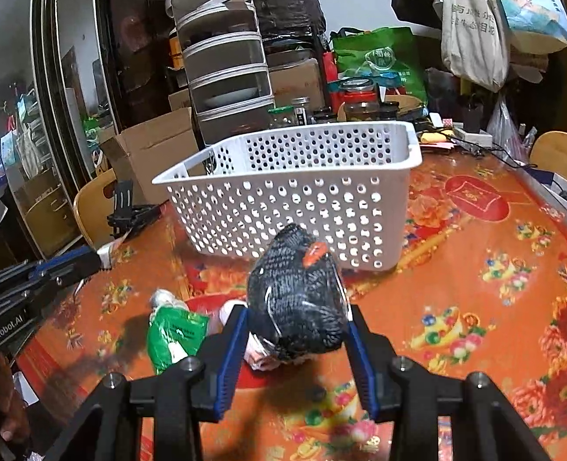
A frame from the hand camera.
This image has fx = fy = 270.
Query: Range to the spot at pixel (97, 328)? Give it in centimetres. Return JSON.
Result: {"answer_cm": 27.6}
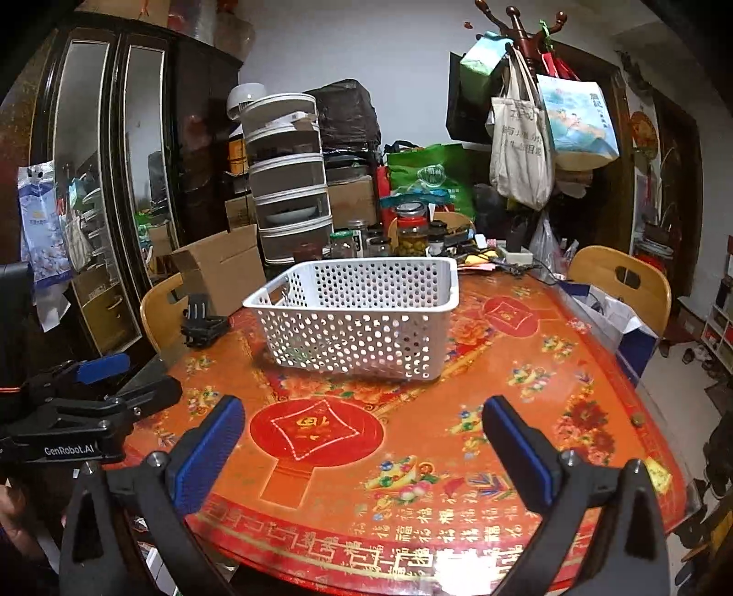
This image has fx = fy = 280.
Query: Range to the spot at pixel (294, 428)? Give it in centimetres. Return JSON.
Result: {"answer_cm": 33.5}
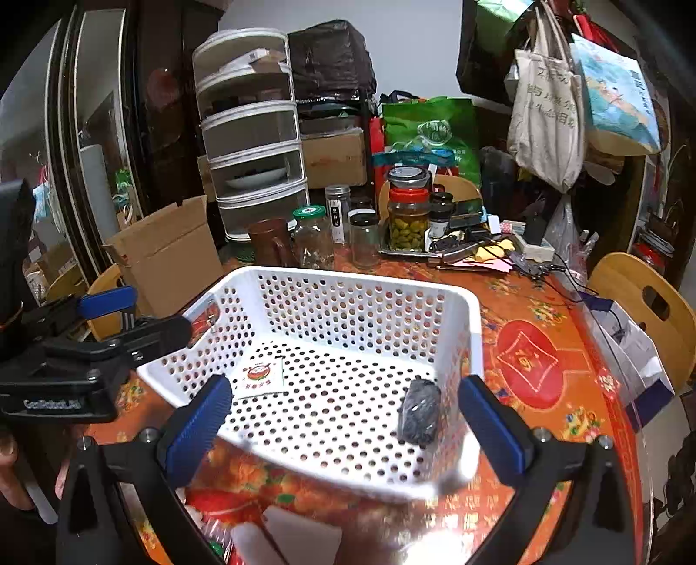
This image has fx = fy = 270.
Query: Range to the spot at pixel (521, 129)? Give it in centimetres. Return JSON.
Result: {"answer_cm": 50.8}
